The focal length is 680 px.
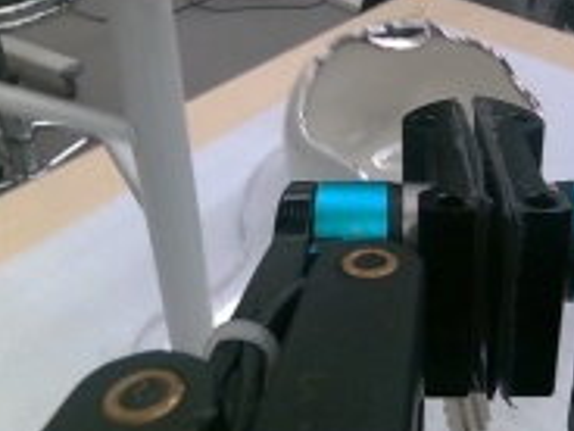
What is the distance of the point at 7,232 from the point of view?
0.418m

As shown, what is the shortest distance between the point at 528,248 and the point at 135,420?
0.046m

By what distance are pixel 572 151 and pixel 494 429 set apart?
24.4 centimetres

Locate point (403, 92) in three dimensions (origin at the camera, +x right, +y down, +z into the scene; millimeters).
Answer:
(68, -71, 383)

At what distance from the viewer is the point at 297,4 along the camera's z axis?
2.303 meters

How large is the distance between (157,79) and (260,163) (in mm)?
210

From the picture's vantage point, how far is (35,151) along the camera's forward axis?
54.94 inches

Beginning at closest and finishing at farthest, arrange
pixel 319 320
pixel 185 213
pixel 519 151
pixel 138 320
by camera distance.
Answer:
pixel 319 320 → pixel 519 151 → pixel 185 213 → pixel 138 320

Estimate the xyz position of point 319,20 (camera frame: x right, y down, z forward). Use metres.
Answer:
(0.110, -0.648, 2.221)

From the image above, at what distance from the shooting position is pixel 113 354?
34.7 cm

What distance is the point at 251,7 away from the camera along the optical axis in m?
2.278

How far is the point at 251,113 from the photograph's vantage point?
0.519 m

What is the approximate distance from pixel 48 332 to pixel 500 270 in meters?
0.314

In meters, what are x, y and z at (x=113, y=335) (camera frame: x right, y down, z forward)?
(-0.082, 0.057, 0.356)

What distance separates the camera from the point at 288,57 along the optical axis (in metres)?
0.611

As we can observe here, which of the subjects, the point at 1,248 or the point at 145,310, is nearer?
the point at 145,310

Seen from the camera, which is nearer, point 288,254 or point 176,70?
point 288,254

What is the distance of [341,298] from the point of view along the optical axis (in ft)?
0.228

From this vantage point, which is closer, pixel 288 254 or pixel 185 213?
pixel 288 254

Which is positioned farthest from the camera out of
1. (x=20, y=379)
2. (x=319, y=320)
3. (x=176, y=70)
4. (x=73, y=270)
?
(x=73, y=270)

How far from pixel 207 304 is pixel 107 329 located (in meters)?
0.074

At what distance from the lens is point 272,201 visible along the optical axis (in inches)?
16.09

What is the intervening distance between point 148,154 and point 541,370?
189 millimetres
